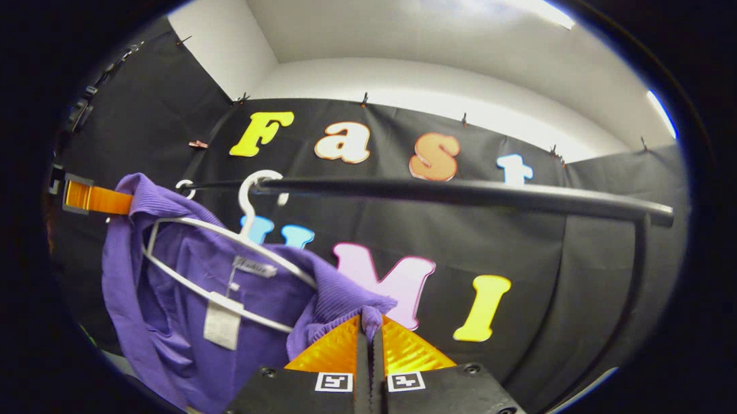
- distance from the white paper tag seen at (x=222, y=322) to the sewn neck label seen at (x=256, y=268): 0.093 m
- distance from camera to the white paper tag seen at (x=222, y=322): 0.174 m
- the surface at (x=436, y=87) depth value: 1.334 m
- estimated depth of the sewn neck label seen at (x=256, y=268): 0.206 m
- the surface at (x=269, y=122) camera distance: 0.953 m
